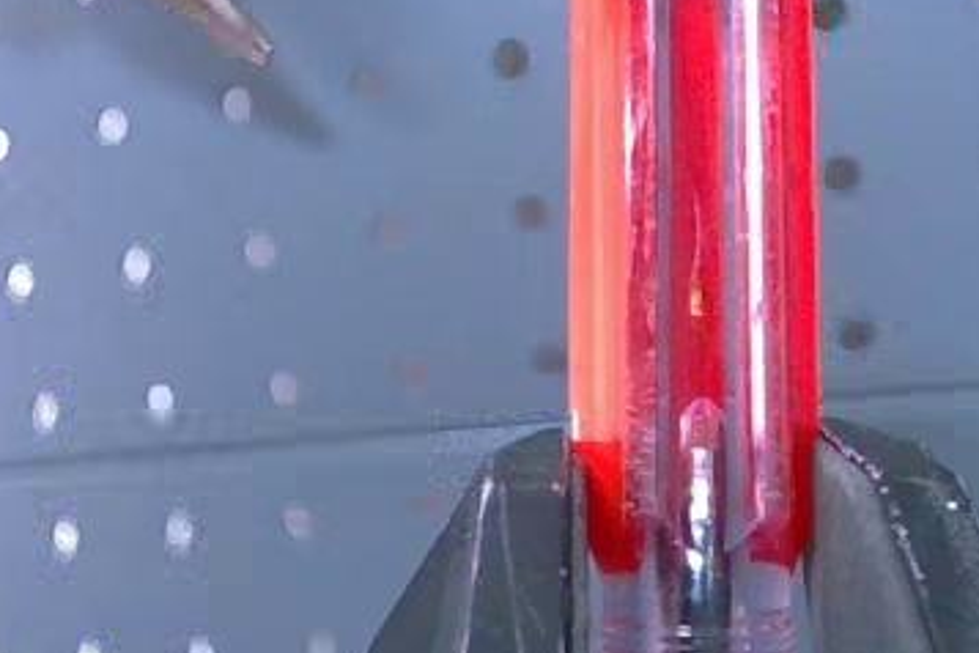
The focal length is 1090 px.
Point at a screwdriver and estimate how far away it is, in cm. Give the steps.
Pixel: (692, 267)
Edge pixels: (571, 424), (818, 420)
Apparent span = sqrt((818 - 571)^2 + (424 - 420)^2) = 247 px
Actual span: about 2.3 cm
Distance = focal length * actual span / apparent span = 1090 * 2.3 / 247 = 10.1 cm
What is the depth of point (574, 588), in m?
0.078
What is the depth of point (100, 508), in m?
0.207
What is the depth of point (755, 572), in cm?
9.8
